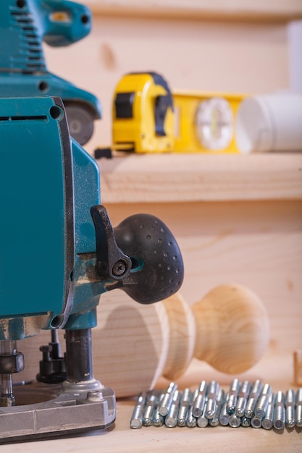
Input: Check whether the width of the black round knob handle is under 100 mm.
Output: Yes.
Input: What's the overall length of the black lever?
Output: Around 55 mm.
